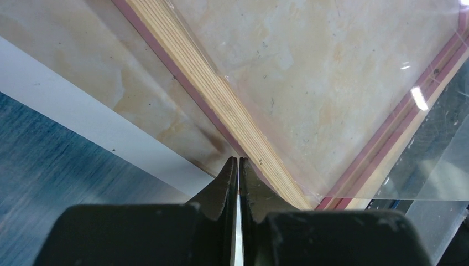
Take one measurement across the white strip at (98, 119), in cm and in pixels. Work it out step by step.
Physical size: about 1.6 cm
Edge pixels: (87, 138), (107, 107)
Apparent size = sqrt((107 - 87)^2 + (138 - 107)^2) = 37 px
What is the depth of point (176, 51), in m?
0.11
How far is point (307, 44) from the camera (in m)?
0.17
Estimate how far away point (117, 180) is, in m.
0.12
